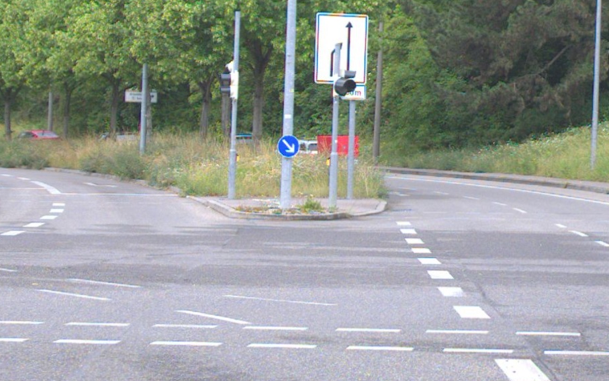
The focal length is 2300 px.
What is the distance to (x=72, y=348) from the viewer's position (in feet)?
52.7

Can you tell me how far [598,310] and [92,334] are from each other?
215 inches

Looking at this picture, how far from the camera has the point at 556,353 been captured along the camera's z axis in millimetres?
16221

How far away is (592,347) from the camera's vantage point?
16.6 metres

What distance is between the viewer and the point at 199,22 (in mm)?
60658

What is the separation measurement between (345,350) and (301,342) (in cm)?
66

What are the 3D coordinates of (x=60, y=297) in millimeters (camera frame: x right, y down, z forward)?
(-2230, 972, 21193)

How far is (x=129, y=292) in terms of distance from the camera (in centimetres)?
2241

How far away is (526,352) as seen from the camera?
16185 millimetres

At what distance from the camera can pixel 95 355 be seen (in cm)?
1549

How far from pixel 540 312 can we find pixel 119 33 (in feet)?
193

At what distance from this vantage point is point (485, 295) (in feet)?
74.5

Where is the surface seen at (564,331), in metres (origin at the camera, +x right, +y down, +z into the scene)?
(2.05, 1.11, 18.13)

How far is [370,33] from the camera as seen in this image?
5343 centimetres

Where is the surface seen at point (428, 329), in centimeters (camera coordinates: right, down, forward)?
(98, 109, 1817)
